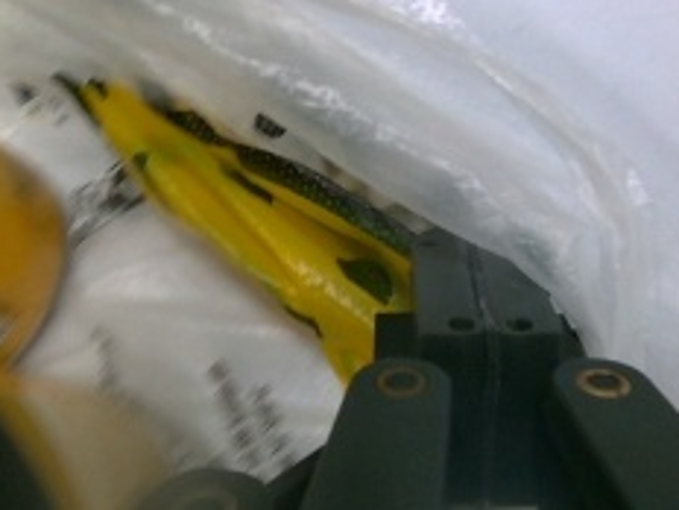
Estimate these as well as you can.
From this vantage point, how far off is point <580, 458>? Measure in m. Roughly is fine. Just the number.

0.06

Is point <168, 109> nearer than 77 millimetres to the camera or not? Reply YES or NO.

NO

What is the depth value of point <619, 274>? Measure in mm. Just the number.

122

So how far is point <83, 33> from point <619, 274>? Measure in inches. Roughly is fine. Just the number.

6

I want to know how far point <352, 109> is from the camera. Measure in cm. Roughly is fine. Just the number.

15

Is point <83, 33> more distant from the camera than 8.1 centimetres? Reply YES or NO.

YES

